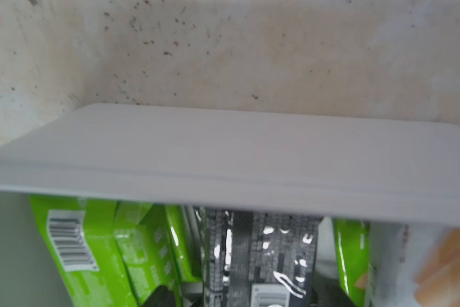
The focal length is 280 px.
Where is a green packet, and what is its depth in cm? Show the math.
Pixel: (349, 262)
Edges: (338, 264), (368, 264)
Apparent size = 368 - 338 = 30 px
Physical size ~ 1.1 cm
Distance from the camera = focal length * physical size / apparent size = 280 * 1.1 / 30 = 10.3 cm
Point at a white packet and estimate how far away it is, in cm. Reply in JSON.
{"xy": [439, 270], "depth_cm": 9.1}
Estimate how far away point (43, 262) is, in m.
0.107
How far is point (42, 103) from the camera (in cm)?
12.1
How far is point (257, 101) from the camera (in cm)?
11.3
